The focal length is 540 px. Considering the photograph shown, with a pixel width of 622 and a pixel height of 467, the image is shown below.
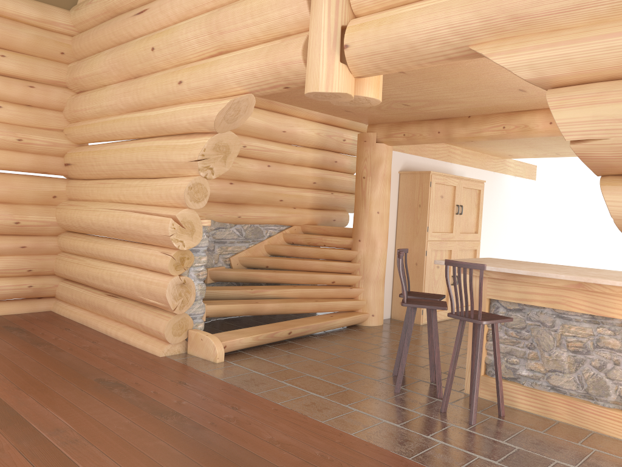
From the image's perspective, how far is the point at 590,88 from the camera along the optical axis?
2932 millimetres

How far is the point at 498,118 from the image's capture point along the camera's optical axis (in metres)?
6.75

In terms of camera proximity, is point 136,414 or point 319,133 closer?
point 136,414

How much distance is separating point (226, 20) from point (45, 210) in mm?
4373

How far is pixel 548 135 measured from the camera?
646 centimetres

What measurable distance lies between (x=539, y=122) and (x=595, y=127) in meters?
3.84

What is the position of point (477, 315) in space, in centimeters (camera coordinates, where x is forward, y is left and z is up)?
(462, -143, -70)

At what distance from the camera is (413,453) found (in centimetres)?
379

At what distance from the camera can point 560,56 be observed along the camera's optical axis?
120 inches

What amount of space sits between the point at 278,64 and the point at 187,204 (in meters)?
1.95

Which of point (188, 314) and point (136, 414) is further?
point (188, 314)

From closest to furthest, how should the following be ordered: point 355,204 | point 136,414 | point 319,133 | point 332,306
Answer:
point 136,414 → point 332,306 → point 355,204 → point 319,133

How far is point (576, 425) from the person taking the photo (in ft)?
14.8

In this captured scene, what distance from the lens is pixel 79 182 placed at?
775cm

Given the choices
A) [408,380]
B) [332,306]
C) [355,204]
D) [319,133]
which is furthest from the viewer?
[319,133]

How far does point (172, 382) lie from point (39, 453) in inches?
64.0

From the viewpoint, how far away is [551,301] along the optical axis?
15.3ft

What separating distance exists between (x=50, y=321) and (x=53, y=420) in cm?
358

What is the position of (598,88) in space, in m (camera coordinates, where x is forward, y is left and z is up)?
(2.90, -1.54, 0.78)

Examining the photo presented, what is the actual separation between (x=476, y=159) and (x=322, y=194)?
3456 millimetres

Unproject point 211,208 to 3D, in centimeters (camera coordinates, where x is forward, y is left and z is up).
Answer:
(769, 142, 35)

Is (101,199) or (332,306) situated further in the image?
(332,306)

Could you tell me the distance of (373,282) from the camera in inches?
322
